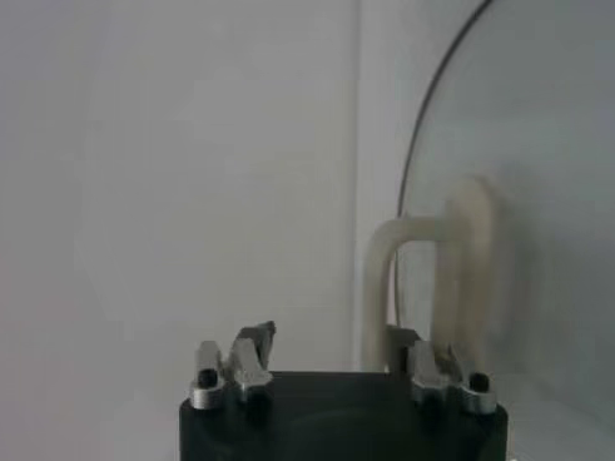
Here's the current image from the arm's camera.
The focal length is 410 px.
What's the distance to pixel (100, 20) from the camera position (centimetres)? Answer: around 39.4 cm
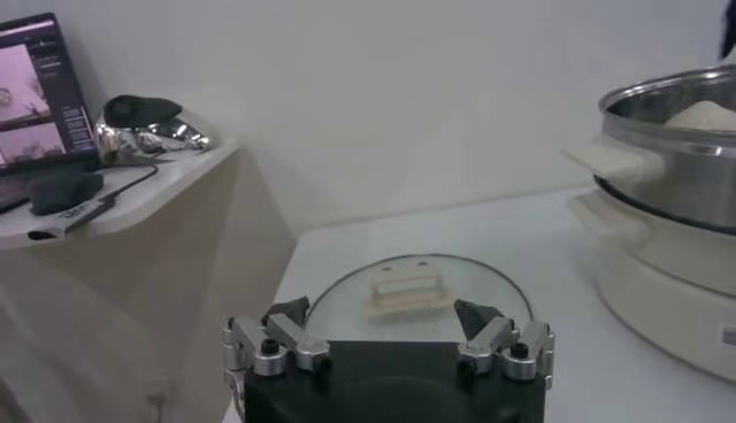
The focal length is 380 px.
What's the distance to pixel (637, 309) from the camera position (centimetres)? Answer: around 36.8 cm
